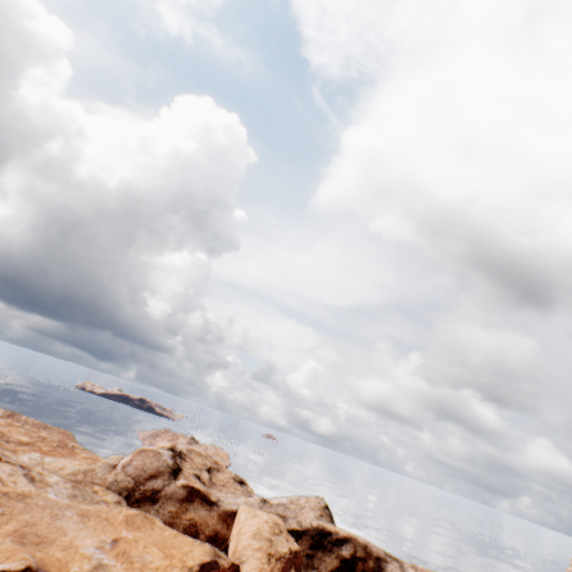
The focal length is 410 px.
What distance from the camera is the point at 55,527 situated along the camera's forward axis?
23.8 metres

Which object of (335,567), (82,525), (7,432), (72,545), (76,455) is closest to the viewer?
(72,545)

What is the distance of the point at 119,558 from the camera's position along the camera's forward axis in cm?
2264

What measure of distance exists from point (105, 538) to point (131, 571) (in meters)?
3.22

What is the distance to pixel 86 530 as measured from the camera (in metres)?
24.5

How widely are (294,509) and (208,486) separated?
10.4 m

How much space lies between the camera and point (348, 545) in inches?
1585

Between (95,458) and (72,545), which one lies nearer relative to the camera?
(72,545)

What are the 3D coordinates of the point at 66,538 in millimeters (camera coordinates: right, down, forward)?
(-12831, 14641, 23136)

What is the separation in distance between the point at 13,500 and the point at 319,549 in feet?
90.7

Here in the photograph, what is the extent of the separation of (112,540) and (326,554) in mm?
23336

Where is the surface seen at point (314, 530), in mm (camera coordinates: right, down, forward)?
(2560, 23867, 40862)

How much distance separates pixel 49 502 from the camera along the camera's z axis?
2646cm

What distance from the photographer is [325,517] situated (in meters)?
45.0

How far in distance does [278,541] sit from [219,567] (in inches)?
303

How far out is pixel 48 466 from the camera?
40810 millimetres

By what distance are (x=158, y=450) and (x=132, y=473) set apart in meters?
3.36

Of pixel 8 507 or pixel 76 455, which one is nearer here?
pixel 8 507

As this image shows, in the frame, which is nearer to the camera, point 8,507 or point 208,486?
point 8,507

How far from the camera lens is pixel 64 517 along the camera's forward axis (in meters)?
25.2

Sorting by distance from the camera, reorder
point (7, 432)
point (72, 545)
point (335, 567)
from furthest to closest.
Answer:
1. point (7, 432)
2. point (335, 567)
3. point (72, 545)

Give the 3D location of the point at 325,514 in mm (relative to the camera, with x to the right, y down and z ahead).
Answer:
(3944, 24799, 45354)

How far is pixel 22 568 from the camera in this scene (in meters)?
16.6
